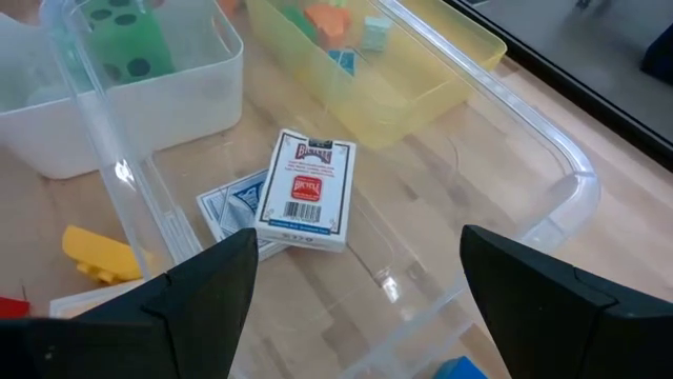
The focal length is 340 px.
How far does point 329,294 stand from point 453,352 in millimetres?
99

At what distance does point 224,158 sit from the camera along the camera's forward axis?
0.32m

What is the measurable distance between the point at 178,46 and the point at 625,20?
3.26 metres

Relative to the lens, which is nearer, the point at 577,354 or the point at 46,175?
the point at 577,354

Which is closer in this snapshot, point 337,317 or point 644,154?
point 337,317

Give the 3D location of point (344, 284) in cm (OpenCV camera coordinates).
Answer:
(0.7, 7.4, 26.4)

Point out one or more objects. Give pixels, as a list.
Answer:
- clear box (547, 190)

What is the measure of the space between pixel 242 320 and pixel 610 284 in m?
0.09

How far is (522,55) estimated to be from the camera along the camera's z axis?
0.46 metres

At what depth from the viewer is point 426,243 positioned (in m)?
0.29

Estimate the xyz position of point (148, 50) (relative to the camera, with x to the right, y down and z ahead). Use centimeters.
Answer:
(-16.3, -12.1, 29.7)

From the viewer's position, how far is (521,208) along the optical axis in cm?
32.7

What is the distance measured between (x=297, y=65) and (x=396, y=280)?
24.7 centimetres

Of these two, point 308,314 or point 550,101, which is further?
point 550,101

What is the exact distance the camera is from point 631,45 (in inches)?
89.78

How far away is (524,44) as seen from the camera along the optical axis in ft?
1.51

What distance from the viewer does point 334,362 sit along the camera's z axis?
233 millimetres

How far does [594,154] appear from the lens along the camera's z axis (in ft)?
1.26
